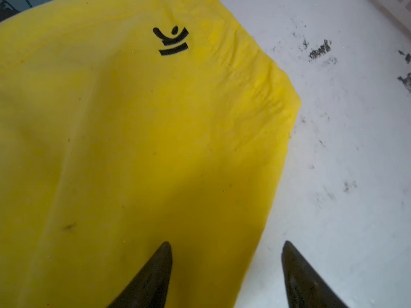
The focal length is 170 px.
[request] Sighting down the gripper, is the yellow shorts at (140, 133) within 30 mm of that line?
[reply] no
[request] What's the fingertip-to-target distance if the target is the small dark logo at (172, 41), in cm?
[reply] 15.3 cm
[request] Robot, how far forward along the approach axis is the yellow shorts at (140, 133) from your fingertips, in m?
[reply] 0.056 m
